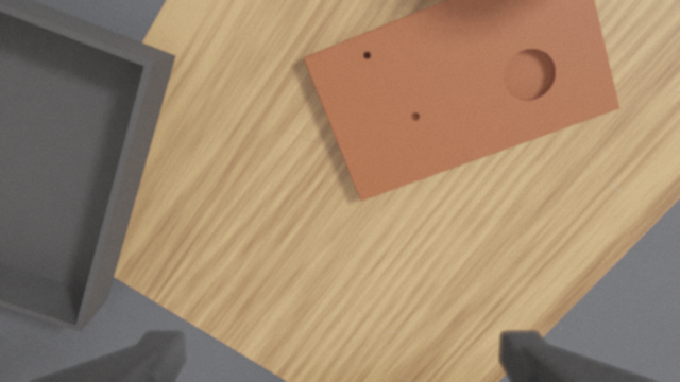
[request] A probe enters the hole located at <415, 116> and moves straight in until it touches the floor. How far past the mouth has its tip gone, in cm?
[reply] 0.3
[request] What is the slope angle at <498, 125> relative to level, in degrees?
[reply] 0
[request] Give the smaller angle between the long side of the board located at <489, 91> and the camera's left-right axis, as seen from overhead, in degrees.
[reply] 21
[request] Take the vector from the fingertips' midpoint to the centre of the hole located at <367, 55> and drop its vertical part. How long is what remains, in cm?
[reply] 4.0
